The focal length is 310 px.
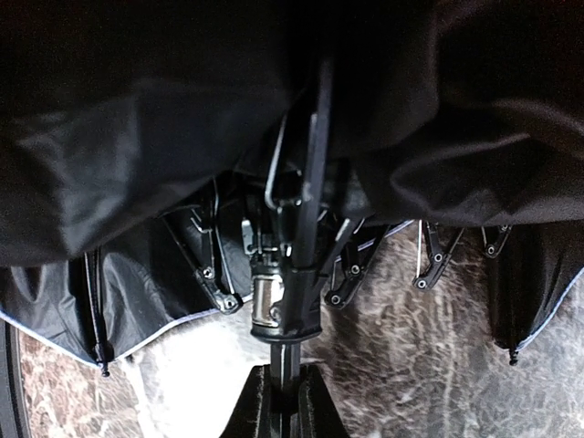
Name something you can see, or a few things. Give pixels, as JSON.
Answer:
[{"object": "thin black shaft", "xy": [306, 228]}]

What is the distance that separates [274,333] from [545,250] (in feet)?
0.388

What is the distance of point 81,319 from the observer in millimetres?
121

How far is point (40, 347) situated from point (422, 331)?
200mm

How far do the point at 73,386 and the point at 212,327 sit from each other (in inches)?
3.63

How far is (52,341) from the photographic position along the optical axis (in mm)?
122

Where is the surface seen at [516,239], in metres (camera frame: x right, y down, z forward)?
(0.101, 0.009, 0.109)

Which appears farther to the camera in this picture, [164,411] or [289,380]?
[164,411]

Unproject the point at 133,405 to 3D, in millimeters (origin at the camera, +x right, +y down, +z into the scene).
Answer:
(-71, 88, 118)

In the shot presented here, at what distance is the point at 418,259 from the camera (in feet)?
0.392

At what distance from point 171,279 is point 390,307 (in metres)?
0.089

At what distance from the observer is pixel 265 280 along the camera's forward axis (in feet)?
0.253

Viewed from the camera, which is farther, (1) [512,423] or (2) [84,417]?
(2) [84,417]

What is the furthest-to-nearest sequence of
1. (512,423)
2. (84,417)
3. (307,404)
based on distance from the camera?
(84,417), (512,423), (307,404)

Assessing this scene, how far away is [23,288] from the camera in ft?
0.412

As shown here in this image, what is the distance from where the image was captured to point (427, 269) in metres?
0.118

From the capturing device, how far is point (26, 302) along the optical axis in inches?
4.92

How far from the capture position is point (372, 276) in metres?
0.121
